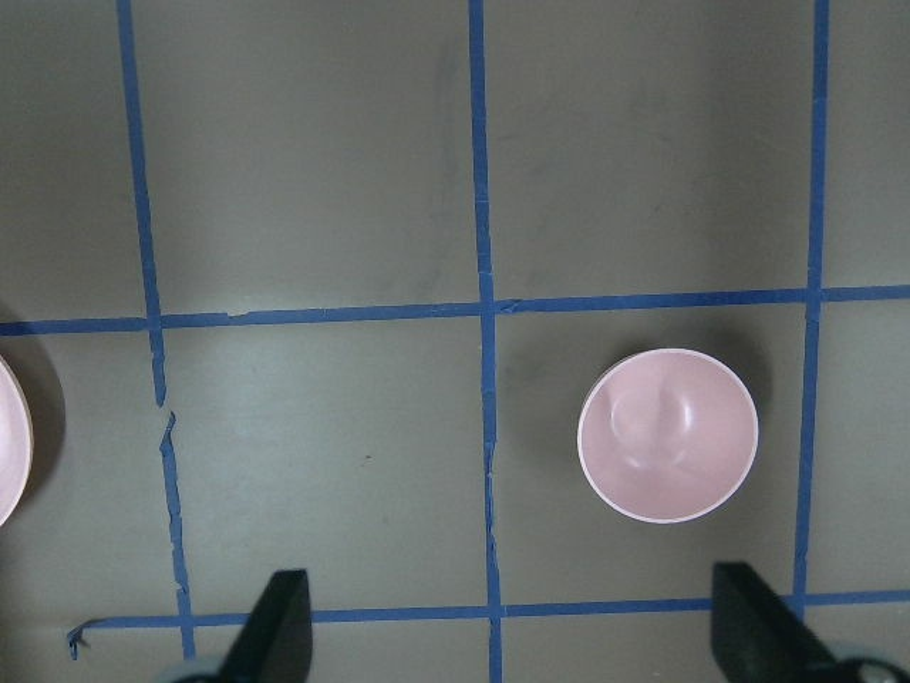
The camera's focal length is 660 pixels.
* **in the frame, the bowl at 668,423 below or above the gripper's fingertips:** above
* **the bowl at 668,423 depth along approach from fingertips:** 0.32 metres
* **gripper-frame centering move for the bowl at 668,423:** right 0.14 metres, down 0.03 metres
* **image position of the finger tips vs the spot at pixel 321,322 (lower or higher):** lower
